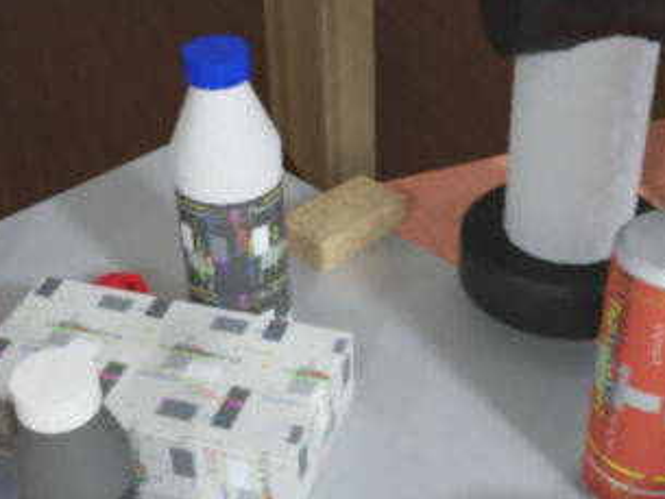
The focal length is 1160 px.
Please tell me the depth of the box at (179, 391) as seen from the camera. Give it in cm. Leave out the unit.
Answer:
52.3
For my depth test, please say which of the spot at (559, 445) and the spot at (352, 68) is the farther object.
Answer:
spot at (352, 68)
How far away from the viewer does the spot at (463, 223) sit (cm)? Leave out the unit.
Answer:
63.8
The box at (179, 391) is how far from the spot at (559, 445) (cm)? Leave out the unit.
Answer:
17.9
